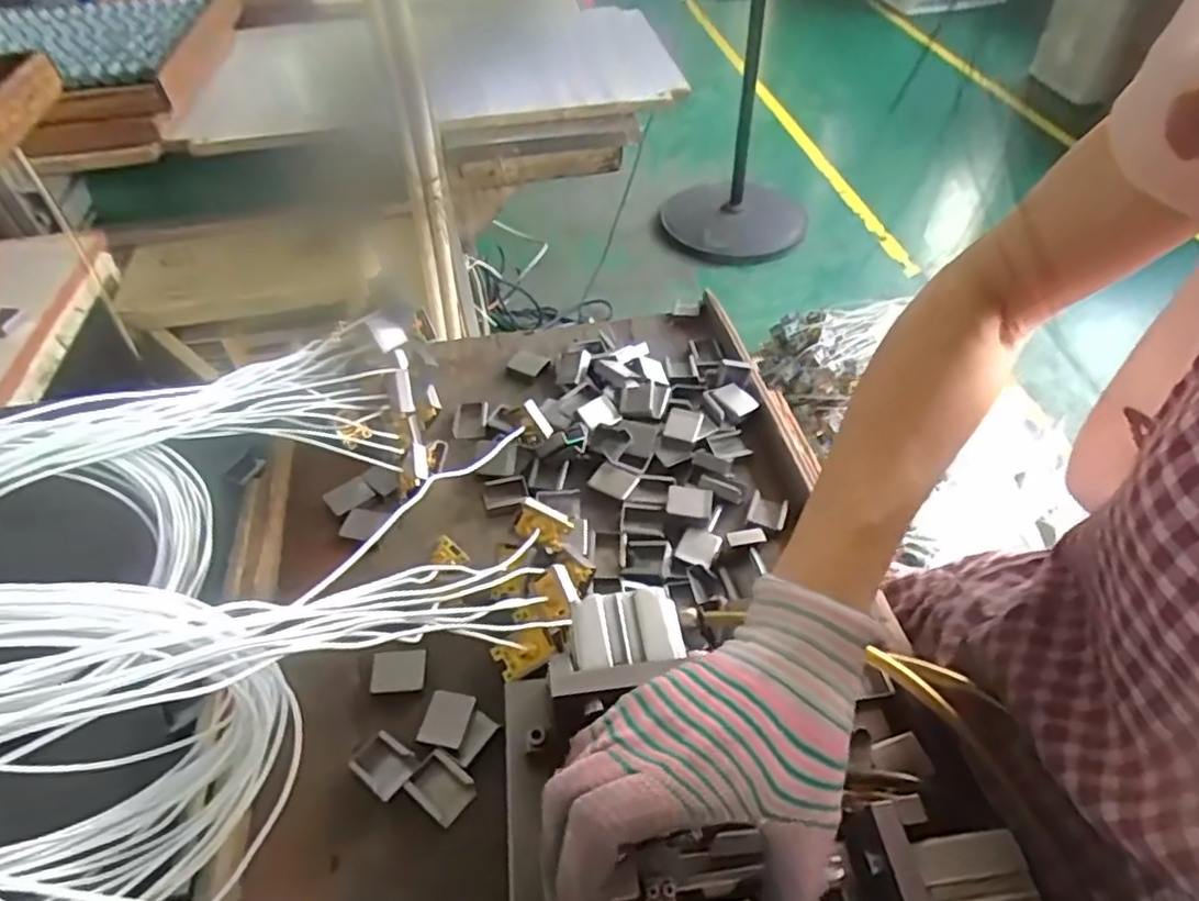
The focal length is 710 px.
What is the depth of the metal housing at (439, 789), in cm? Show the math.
Edge pixels: (420, 767), (463, 810)
Actual span ≈ 3.4 cm
Apparent span = √((463 − 420)² + (810 − 767)²) = 61 px
Depth = focal length × actual span / apparent span = 710 × 3.4 / 61 = 39.6 cm
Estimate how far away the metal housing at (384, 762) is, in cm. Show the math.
Edge pixels: (405, 745), (365, 785)
Actual span ≈ 3.2 cm
Apparent span = √((405 − 365)² + (785 − 745)²) = 57 px
Depth = focal length × actual span / apparent span = 710 × 3.2 / 57 = 39.9 cm
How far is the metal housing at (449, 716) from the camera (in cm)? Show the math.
Edge pixels: (457, 692), (436, 747)
Actual span ≈ 3.4 cm
Apparent span = √((457 − 436)² + (747 − 692)²) = 59 px
Depth = focal length × actual span / apparent span = 710 × 3.4 / 59 = 40.9 cm
